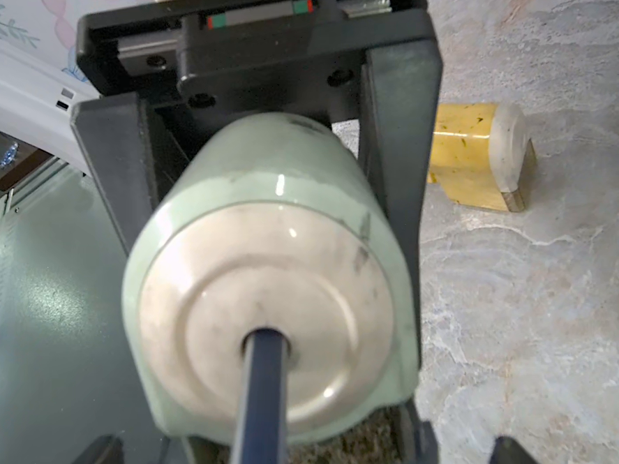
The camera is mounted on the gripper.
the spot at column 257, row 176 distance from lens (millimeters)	81
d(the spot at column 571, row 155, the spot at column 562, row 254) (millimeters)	75
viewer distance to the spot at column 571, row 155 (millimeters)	354
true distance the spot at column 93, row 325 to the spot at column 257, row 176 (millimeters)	572
